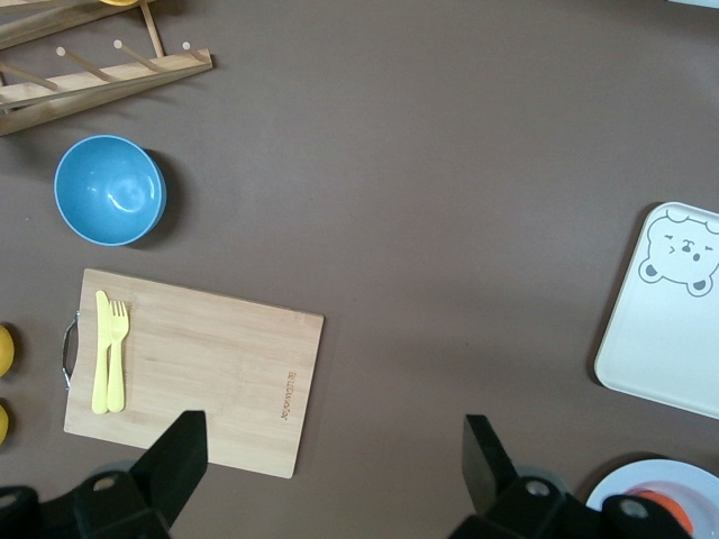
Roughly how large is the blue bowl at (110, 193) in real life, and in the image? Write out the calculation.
Physical size ≈ 13.2 cm
Edges: (71, 227), (145, 154)
Apparent size = √((145 - 71)² + (227 - 154)²) = 104 px
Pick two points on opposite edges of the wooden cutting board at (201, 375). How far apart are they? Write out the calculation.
Physical size ≈ 32.4 cm
Edges: (78, 350), (307, 397)
Apparent size = √((307 - 78)² + (397 - 350)²) = 234 px
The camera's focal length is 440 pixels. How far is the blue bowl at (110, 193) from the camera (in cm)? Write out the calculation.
Depth = focal length · physical size / apparent size = 440 · 13.2 / 104 = 55.8 cm
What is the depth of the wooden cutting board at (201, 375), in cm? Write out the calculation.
Depth = focal length · physical size / apparent size = 440 · 32.4 / 234 = 60.9 cm
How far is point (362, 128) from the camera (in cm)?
57.3
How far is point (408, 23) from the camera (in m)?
0.559
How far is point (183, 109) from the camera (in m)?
0.573
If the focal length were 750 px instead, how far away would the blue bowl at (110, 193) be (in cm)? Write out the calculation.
Depth = focal length · physical size / apparent size = 750 · 13.2 / 104 = 95.2 cm
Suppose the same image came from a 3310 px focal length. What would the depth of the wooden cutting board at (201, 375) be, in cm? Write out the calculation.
Depth = focal length · physical size / apparent size = 3310 · 32.4 / 234 = 458.3 cm
